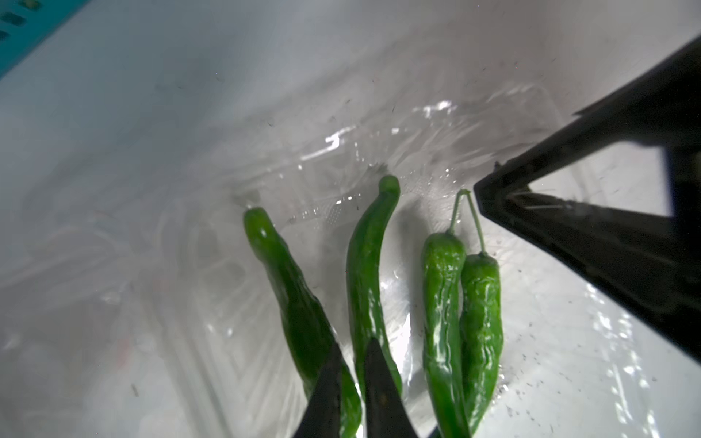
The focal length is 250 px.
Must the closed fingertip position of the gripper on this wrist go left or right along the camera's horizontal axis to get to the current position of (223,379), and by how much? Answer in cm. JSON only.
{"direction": "left", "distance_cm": 7.3}

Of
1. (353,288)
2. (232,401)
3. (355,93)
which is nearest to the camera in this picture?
(353,288)

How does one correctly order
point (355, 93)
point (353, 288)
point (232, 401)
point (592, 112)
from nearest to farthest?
point (592, 112) → point (353, 288) → point (355, 93) → point (232, 401)

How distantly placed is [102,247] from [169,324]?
0.054 meters

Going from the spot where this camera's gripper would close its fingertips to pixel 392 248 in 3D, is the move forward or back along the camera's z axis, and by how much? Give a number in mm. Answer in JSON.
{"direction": "forward", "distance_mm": 35}

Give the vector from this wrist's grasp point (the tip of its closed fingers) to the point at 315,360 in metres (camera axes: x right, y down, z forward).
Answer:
(-0.014, 0.004, 0.002)

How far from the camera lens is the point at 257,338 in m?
0.138

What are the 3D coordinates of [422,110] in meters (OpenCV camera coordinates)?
(0.037, -0.049, 0.122)

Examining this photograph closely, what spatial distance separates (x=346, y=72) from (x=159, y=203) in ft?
0.386

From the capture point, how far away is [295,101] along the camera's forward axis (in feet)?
0.406

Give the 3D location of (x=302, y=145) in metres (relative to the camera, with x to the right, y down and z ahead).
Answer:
(-0.024, -0.033, 0.126)

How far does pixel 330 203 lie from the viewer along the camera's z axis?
0.422ft

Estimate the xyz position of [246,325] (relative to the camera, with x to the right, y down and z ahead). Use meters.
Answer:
(-0.058, 0.058, 0.138)

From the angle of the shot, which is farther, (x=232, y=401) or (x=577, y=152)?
(x=232, y=401)

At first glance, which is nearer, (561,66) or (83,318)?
(561,66)

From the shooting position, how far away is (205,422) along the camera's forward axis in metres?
0.145

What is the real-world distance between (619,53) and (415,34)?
98 millimetres

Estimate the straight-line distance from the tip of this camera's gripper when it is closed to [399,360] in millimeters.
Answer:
57

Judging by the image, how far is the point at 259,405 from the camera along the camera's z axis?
5.62 inches

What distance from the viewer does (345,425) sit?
0.094 metres

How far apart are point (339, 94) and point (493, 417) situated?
0.612 feet

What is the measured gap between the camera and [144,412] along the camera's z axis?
0.476 ft

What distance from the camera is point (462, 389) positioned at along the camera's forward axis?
4.31 inches

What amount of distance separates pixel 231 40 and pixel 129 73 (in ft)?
0.184

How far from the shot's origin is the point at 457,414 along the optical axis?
106 mm

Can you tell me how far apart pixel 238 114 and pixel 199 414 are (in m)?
0.163
